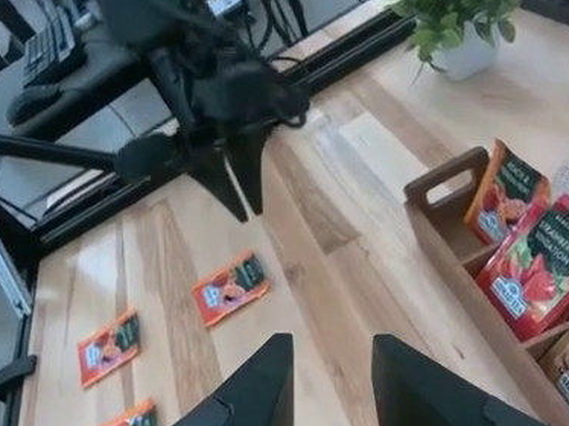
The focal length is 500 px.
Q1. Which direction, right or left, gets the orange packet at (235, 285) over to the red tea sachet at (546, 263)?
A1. Right

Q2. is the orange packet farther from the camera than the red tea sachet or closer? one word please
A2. Farther

